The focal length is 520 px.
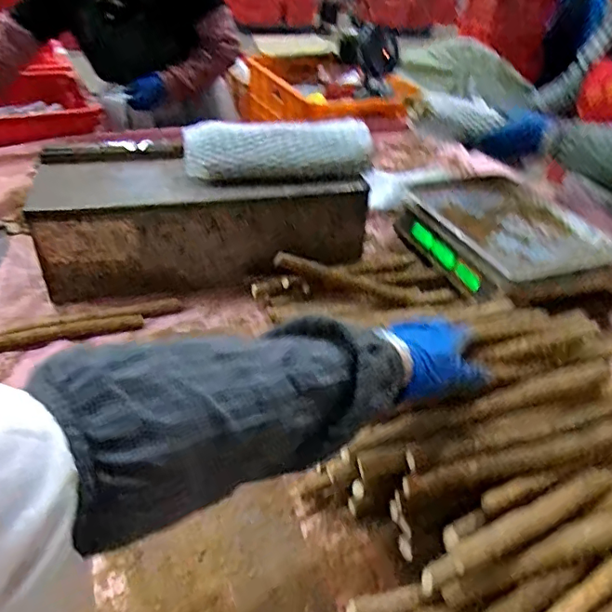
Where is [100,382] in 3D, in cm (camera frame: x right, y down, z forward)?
(-9.8, 3.7, 25.0)

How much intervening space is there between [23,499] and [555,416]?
0.499m

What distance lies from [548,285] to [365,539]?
486mm

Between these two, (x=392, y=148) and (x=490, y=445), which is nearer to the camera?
(x=490, y=445)

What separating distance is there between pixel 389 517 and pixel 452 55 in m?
1.367

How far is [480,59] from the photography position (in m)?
1.452

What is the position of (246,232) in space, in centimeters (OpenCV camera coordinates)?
(-9.6, -11.9, 85.1)

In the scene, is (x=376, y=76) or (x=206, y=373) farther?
(x=376, y=76)

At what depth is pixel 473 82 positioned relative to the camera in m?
1.506

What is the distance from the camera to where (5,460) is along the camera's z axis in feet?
0.672

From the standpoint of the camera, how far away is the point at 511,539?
0.457 meters

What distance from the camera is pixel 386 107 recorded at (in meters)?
1.368

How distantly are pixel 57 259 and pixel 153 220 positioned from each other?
5.80 inches

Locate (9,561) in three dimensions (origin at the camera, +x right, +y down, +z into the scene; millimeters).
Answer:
(-115, 99, 203)

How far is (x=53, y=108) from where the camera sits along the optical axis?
4.076ft

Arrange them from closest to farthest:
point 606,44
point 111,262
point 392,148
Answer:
point 111,262 → point 606,44 → point 392,148

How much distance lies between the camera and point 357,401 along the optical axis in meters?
0.380

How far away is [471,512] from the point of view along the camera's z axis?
48.8 centimetres

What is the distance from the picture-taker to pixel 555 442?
0.517 m

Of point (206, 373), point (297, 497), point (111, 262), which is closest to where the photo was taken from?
point (206, 373)

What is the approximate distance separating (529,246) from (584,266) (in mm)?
96

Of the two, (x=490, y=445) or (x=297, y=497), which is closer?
(x=490, y=445)

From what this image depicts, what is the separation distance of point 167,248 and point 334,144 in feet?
1.007
